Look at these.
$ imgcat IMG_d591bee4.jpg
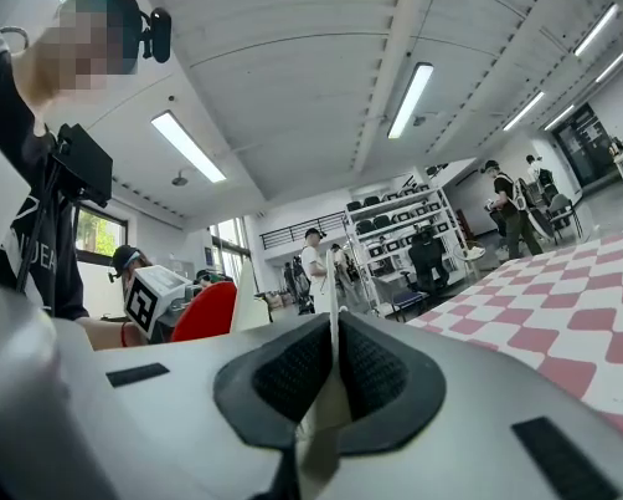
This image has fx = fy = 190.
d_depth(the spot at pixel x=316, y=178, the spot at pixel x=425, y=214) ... 60 cm.
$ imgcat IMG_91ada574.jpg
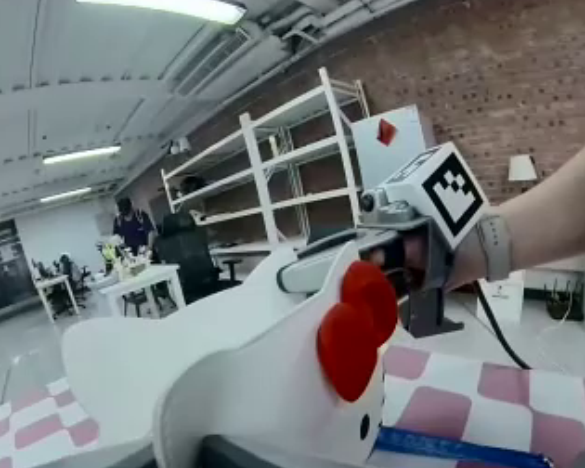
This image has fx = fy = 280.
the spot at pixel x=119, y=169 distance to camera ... 490 cm.
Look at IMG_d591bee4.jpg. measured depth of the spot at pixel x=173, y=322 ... 21 cm.
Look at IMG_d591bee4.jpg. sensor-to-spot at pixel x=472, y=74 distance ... 139 cm.
